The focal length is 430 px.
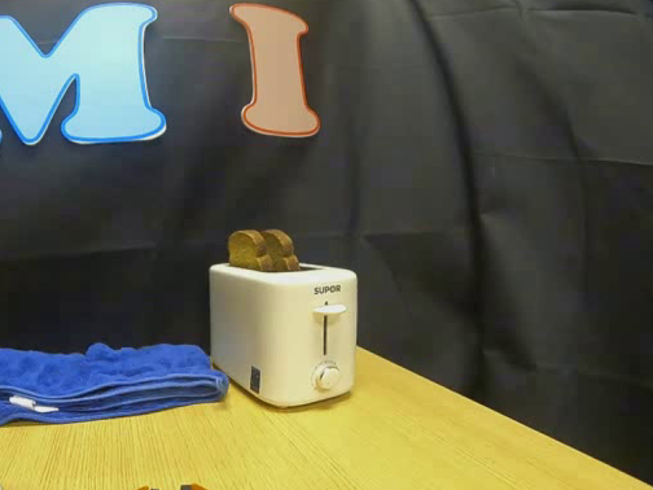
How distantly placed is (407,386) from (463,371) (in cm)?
28.6

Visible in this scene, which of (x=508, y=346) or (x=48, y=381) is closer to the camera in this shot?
(x=48, y=381)

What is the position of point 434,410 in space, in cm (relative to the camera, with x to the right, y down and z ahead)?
(14.4, 20.7, 45.4)

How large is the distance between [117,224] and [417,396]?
0.515m

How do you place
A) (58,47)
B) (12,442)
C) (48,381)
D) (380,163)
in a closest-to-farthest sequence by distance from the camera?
(12,442) → (48,381) → (58,47) → (380,163)

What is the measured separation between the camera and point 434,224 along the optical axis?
2.611 feet

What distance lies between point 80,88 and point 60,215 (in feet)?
0.805

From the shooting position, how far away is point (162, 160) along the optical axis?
617 mm

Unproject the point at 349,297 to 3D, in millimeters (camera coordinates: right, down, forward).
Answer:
(27, 67, 483)

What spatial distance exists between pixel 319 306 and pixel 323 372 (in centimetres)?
8.4

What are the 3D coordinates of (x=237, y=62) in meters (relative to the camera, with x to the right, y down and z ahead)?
(-0.128, -0.385, 0.698)

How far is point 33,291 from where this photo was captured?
50.3cm

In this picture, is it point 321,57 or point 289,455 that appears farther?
point 321,57

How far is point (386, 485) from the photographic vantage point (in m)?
0.283

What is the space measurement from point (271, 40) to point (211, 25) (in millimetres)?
120

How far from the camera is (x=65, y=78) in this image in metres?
0.532

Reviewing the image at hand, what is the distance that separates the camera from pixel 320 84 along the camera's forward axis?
0.799 metres

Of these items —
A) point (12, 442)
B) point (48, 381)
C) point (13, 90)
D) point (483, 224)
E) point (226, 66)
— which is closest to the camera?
point (12, 442)

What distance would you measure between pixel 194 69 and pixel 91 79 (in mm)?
179

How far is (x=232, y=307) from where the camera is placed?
531 millimetres

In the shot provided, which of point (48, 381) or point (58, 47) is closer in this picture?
point (48, 381)

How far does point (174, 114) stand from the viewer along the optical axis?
24.68 inches

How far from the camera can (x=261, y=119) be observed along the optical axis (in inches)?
28.36
